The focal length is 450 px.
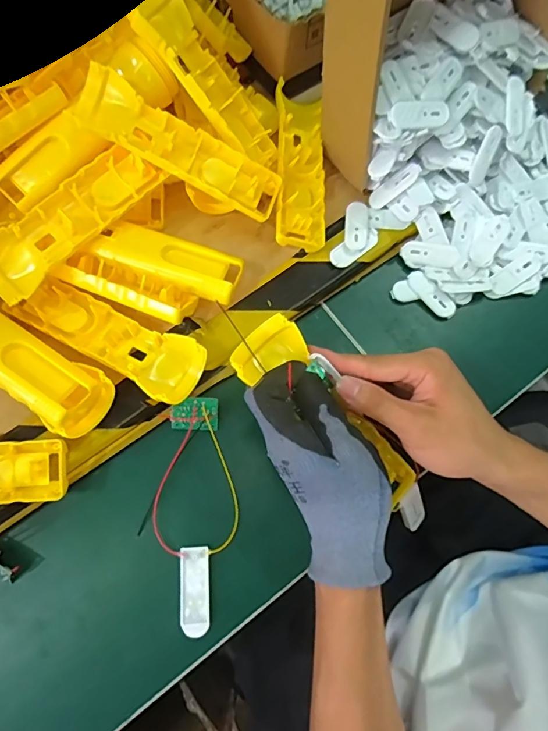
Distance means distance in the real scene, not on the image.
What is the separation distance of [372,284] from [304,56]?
0.21 metres

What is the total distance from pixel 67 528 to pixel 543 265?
445 millimetres

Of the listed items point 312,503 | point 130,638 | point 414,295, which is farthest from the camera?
point 414,295

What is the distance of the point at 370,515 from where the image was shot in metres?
0.28

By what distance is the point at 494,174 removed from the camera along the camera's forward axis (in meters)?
0.40

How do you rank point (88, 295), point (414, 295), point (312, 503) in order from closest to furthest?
point (312, 503), point (88, 295), point (414, 295)

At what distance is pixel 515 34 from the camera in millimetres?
365

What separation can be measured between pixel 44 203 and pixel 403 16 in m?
0.30

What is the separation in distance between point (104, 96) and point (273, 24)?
0.15m

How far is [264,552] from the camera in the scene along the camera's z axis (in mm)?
332

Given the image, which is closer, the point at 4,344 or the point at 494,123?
the point at 4,344

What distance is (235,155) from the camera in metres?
0.36

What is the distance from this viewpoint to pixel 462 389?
29.7 cm

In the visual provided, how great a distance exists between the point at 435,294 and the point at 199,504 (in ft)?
0.86

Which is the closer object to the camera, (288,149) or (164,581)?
(164,581)

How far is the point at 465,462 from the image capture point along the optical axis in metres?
0.29

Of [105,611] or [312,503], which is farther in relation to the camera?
[105,611]

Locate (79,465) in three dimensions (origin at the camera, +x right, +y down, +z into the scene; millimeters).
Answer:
(-146, 75, 338)

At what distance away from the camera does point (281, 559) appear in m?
0.33

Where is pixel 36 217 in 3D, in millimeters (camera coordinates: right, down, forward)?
(-174, -108, 330)

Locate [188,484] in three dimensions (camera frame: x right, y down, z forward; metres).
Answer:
(-0.065, 0.091, 0.344)

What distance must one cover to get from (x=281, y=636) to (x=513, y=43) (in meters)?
0.56

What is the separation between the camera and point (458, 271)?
391mm
